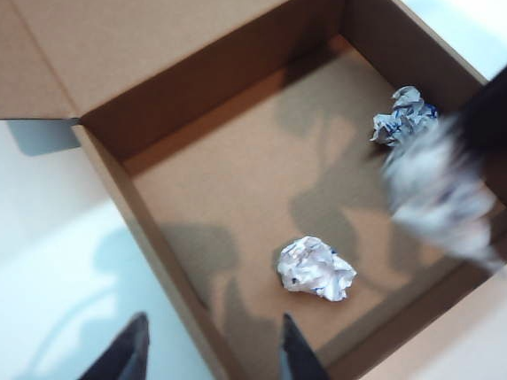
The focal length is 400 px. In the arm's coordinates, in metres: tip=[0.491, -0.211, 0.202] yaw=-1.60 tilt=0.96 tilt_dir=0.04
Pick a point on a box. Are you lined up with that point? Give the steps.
Box: at (224, 81)
Where the gripper would land, going straight down: (258, 349)
Error right in the picture ≈ -0.024 m
Error up in the picture ≈ 0.165 m
Picture right, in the arm's axes = (cos(yaw), sin(yaw)) = (cos(-1.60), sin(-1.60)) = (-0.029, -1.000)
Picture up, in the arm's axes = (-sin(yaw), cos(yaw)) = (1.000, -0.029)
Move = error right * picture right + error up * picture up = -0.024 * (-0.029, -1.000) + 0.165 * (1.000, -0.029) = (0.166, 0.019) m
Goal = tip + move = (0.491, -0.211) + (0.166, 0.019) = (0.657, -0.192) m
Distance to move = sqrt(0.166^2 + 0.019^2) = 0.167 m
Lined up (within 0.02 m)? 0.167 >= 0.02, so no
